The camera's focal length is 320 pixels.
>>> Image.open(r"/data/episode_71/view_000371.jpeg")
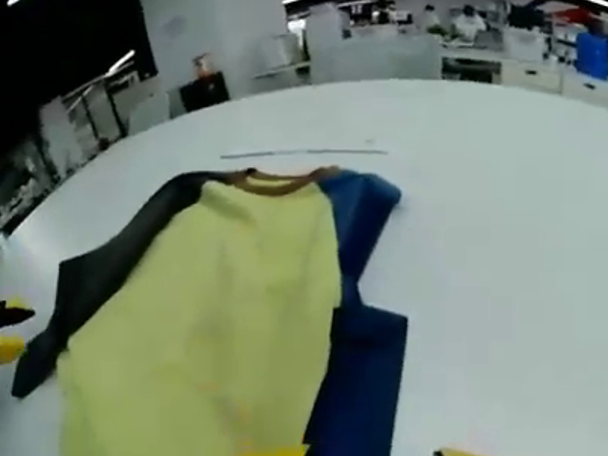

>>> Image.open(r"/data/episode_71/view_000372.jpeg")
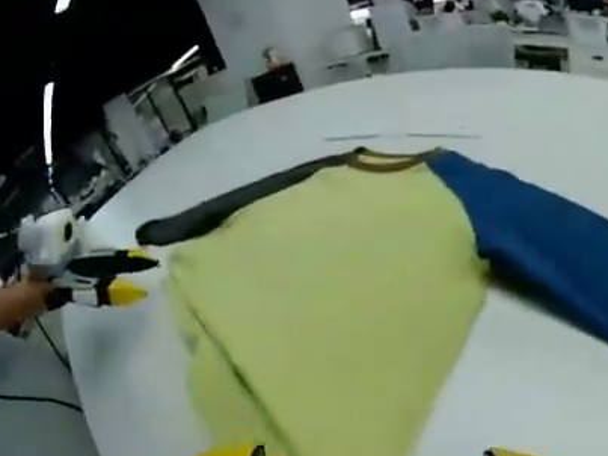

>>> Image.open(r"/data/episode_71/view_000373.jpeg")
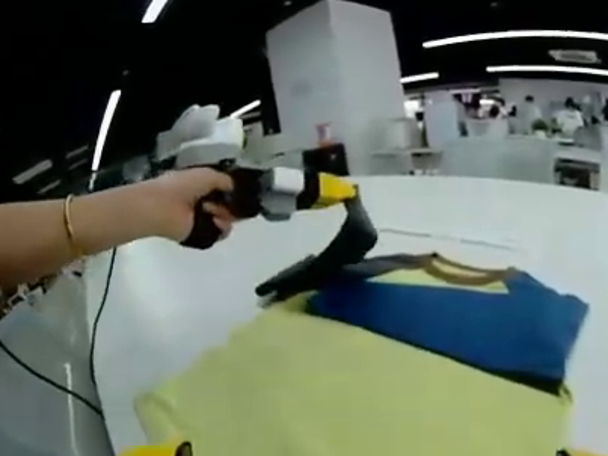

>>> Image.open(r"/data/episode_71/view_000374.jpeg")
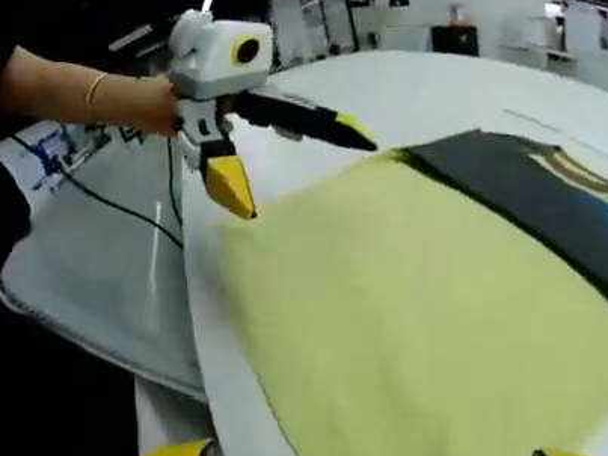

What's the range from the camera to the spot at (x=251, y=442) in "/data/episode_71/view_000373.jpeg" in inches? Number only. 8.2
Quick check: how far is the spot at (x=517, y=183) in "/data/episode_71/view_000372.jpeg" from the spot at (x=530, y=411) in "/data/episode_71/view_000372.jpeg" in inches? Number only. 8.8
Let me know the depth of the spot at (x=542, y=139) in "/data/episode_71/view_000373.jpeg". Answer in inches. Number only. 34.1
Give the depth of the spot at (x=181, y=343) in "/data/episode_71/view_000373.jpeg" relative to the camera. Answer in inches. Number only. 15.3
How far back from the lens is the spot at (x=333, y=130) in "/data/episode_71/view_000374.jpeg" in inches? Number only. 9.4
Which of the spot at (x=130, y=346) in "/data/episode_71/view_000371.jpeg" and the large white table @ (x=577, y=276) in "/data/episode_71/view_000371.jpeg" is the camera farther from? spot at (x=130, y=346) in "/data/episode_71/view_000371.jpeg"
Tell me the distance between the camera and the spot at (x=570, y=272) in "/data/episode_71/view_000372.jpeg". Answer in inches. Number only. 6.1
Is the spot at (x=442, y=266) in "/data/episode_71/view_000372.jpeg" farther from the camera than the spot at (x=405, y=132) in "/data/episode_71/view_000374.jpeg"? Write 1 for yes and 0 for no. 0
